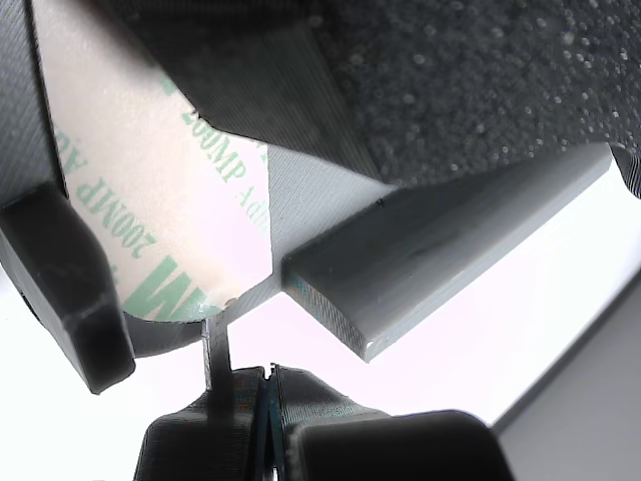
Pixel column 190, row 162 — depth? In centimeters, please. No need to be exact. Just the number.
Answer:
9
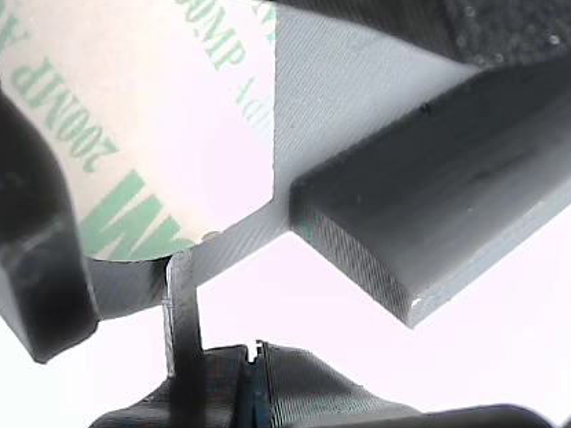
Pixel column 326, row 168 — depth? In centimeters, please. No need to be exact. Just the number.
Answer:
12
